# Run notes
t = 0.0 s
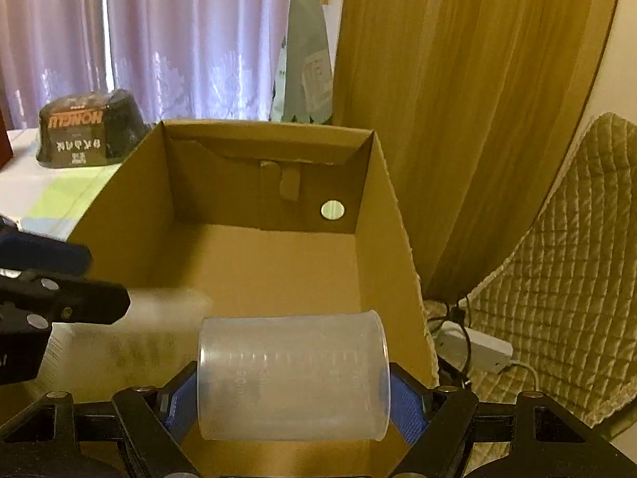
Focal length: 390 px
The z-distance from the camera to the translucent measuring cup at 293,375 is 0.130 meters.
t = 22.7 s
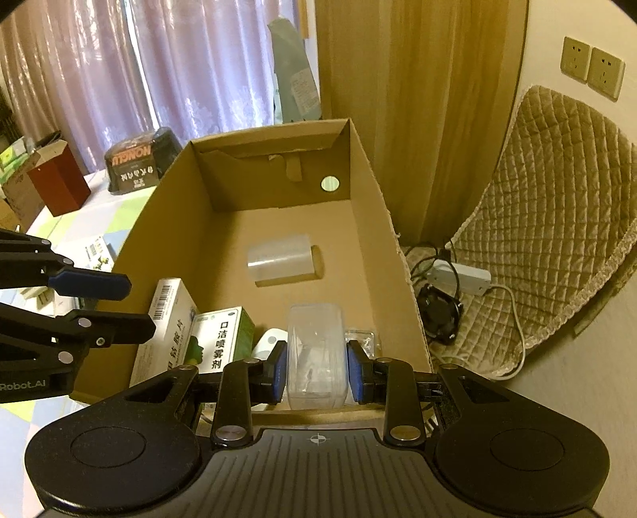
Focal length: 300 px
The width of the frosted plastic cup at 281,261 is 0.044 meters.
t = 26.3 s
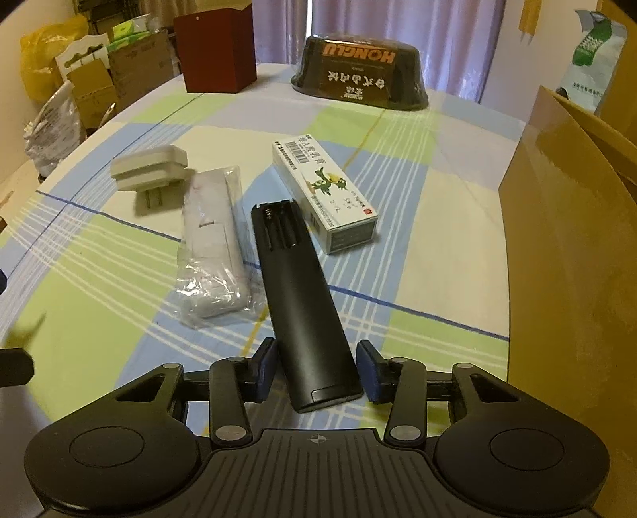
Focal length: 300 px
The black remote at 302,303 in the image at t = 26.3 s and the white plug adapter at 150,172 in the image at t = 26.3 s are 0.166 meters apart.
